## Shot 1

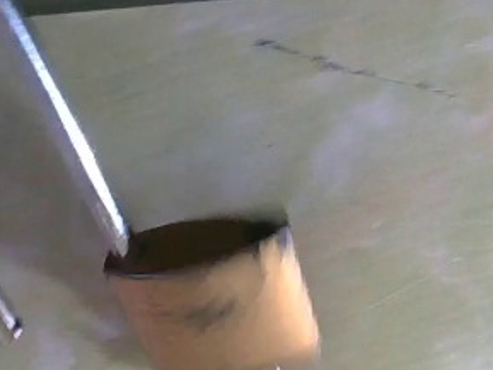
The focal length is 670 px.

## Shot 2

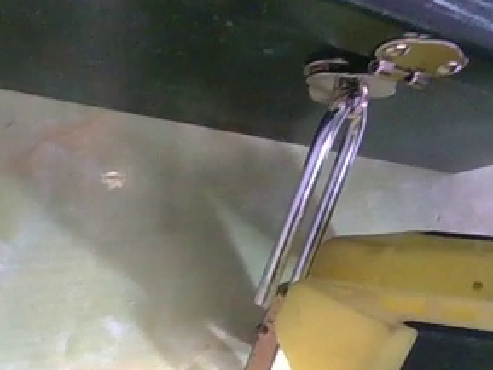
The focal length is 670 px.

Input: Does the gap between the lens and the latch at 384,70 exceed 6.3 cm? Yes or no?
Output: yes
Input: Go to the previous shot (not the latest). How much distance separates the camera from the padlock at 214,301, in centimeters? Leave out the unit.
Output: 10.8
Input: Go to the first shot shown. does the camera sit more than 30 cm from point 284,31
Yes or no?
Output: no
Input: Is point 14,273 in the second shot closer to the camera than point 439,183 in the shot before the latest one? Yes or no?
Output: no
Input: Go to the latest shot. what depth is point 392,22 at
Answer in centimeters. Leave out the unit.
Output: 12.5
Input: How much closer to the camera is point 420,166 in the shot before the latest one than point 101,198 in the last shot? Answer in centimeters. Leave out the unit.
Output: 5.1
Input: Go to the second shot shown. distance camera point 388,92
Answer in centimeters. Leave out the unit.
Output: 15.3
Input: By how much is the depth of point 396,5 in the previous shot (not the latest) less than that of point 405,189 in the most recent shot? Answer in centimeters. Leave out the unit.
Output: 12.2
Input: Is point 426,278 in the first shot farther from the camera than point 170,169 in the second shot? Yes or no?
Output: no
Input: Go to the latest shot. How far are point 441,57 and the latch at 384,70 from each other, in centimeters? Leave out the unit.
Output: 1.2
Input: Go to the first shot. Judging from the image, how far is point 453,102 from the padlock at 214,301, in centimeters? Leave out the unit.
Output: 5.7
